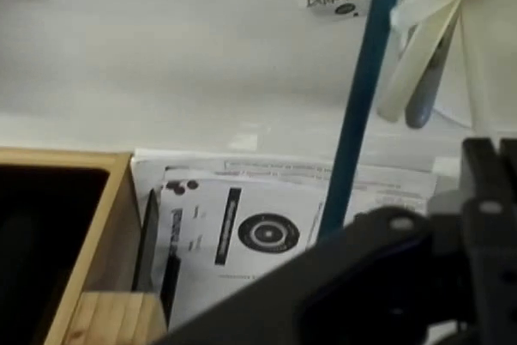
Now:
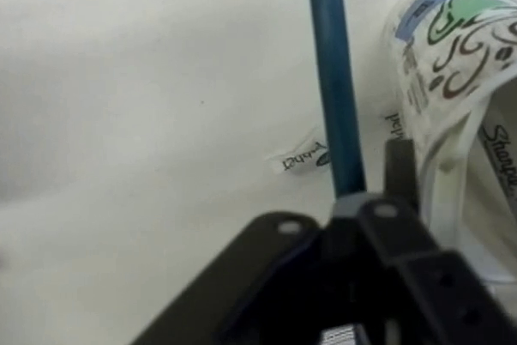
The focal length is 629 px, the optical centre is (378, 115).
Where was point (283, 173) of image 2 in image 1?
[304, 9]
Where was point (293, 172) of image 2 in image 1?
[313, 10]
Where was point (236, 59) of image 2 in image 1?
out of view
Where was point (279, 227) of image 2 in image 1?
on the gripper
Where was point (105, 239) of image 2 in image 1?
[134, 8]
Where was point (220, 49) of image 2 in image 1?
out of view
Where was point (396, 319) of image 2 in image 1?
on the gripper
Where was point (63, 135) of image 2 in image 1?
out of view
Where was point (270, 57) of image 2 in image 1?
out of view
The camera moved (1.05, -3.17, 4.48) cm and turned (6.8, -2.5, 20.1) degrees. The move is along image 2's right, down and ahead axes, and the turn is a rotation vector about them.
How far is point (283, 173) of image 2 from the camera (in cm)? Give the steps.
In image 1: (304, 9)
Lens distortion: small
Without the rotation = (304, 9) rotated by (-6.8, 2.5, -20.1) degrees = (313, 110)
Shift in y = 110 - 173 = -63 px
Pixels from centre = 110 - 115 = -5 px
Depth = (focal length * move down - pixels from centre * move ahead) / shift = (629 * (-3.17) - (-5) * 4.48) / (-63) = (-1993.93 - (-22.4)) / (-63) = -1971.53 / (-63) = 31.3 cm
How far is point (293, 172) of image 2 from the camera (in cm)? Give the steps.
In image 1: (313, 10)
Lens distortion: small
Without the rotation = (313, 10) rotated by (-6.8, 2.5, -20.1) degrees = (322, 108)
Shift in y = 108 - 172 = -64 px
Pixels from centre = 108 - 115 = -7 px
Depth = (focal length * move down - pixels from centre * move ahead) / shift = (629 * (-3.17) - (-7) * 4.48) / (-64) = (-1993.93 - (-31.36)) / (-64) = -1962.57 / (-64) = 30.7 cm
